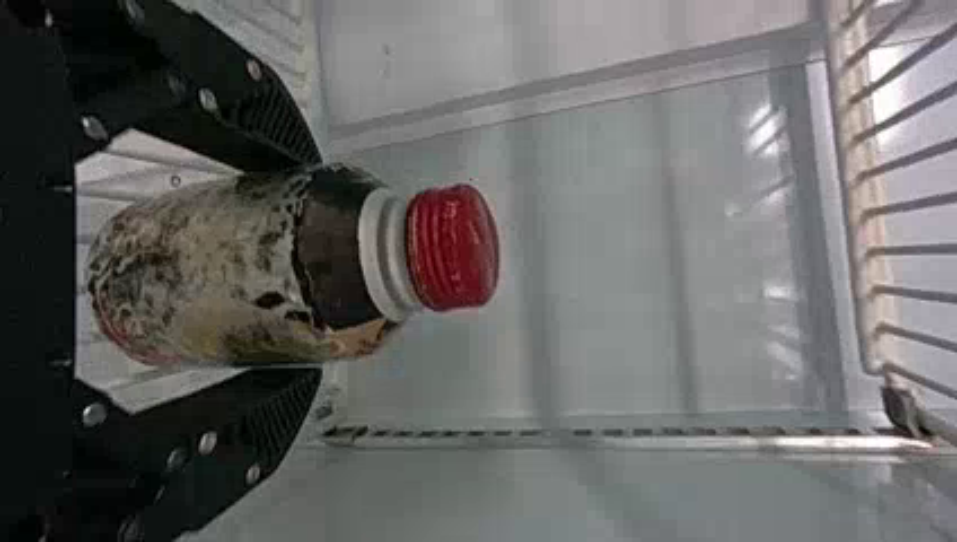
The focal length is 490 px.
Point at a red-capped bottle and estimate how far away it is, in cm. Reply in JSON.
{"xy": [213, 272], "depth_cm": 14.1}
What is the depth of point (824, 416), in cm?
23.6
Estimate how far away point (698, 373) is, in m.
0.26
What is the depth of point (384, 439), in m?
0.27
